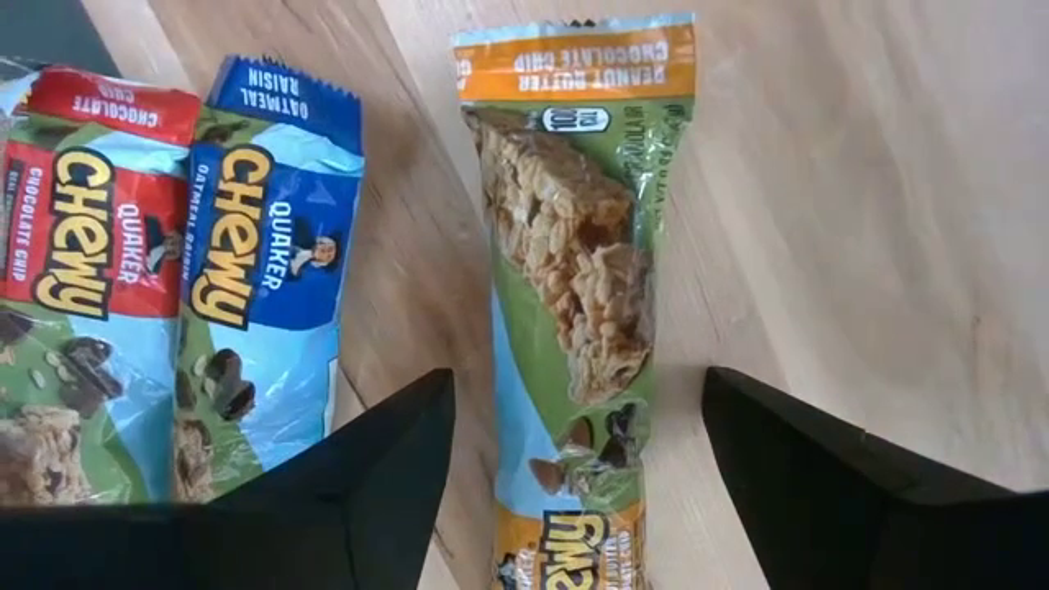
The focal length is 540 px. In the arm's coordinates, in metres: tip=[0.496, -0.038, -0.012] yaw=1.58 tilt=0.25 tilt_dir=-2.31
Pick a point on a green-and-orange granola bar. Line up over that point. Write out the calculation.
Green-and-orange granola bar: at (574, 295)
Going straight down, the gripper lands at: (582, 388)
Gap right in the image: about 0.001 m
Gap up in the image: about 0.025 m
Image right, in the arm's axes = (cos(yaw), sin(yaw)) = (cos(1.58), sin(1.58)) = (-0.009, 1.000)
Image up, in the arm's axes = (-sin(yaw), cos(yaw)) = (-1.000, -0.009)
Move = gap right * image right + gap up * image up = 0.001 * (-0.009, 1.000) + 0.025 * (-1.000, -0.009) = (-0.025, 0.001) m
Target = tip + move = (0.496, -0.038) + (-0.025, 0.001) = (0.471, -0.037) m
Length of the move = sqrt((-0.025)^2 + 0.001^2) = 0.025 m
Lined up before moving (within 0.02 m)? 0.025 >= 0.02, so no
